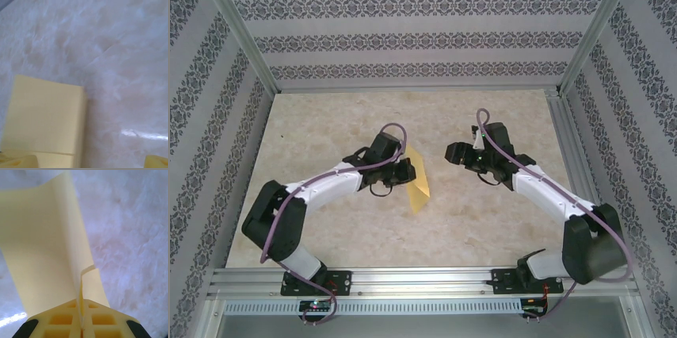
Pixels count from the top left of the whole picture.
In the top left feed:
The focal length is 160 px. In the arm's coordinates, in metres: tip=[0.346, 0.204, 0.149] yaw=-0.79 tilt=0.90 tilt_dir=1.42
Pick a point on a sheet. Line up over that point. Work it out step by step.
Sheet: at (45, 120)
Spot straight below the gripper: (158, 149)
Gap right in the image ≈ -0.117 m
Gap up in the image ≈ 0.037 m
Image right, in the arm's axes = (cos(yaw), sin(yaw)) = (cos(-0.79), sin(-0.79)) = (0.704, -0.710)
Image up, in the arm's axes = (-sin(yaw), cos(yaw)) = (0.710, 0.704)
Move = gap right × image right + gap up × image up = -0.117 × (0.704, -0.710) + 0.037 × (0.710, 0.704) = (-0.056, 0.109) m
New position = tip + move = (0.346, 0.204) + (-0.056, 0.109) = (0.290, 0.313) m
Distance to move = √((-0.056)² + 0.109²) = 0.123 m
Lined up to begin with (within 0.02 m)? 0.123 ≥ 0.02, so no
